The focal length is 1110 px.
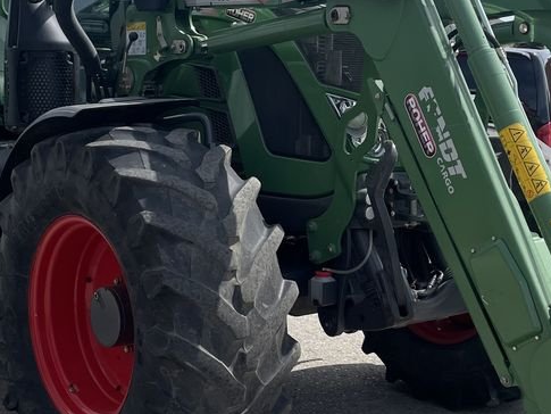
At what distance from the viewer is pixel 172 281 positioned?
344 cm

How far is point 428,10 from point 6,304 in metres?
1.92

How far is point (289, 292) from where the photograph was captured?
358cm

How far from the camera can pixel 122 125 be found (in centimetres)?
406

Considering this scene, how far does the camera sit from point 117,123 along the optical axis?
4.11 metres

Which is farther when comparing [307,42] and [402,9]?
[307,42]

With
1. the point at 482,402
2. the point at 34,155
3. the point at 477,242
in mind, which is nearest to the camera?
the point at 477,242

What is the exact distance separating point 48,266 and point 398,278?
1315 millimetres

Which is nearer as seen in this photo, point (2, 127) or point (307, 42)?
point (307, 42)

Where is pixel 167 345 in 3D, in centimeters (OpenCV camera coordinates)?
(-33, 42, 345)

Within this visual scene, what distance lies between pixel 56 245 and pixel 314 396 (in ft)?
5.40

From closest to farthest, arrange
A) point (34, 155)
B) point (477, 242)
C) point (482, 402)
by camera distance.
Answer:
point (477, 242), point (34, 155), point (482, 402)

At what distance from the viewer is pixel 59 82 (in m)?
4.83

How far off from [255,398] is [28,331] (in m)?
1.10

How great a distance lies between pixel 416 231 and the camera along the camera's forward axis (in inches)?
171

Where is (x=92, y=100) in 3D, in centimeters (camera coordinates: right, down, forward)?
(-80, -46, 485)

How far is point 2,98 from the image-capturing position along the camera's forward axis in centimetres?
514

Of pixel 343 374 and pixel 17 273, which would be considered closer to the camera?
pixel 17 273

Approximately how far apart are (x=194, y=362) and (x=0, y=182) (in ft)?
4.55

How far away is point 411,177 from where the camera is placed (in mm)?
3564

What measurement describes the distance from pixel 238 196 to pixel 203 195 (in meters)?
0.11

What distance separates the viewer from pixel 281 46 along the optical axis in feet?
14.1

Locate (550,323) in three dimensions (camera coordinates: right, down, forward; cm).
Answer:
(78, 33, 316)
